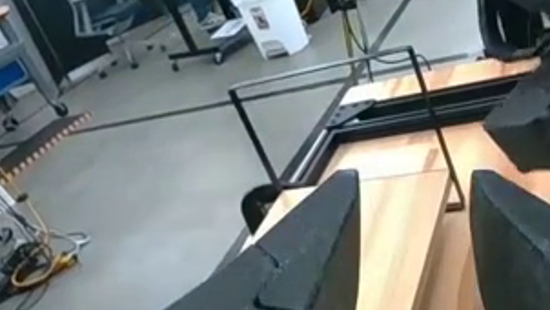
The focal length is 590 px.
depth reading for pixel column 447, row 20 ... 3.51 meters
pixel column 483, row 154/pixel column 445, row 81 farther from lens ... pixel column 445, row 81
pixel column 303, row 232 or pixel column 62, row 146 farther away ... pixel column 62, row 146
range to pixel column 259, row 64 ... 4.43 meters
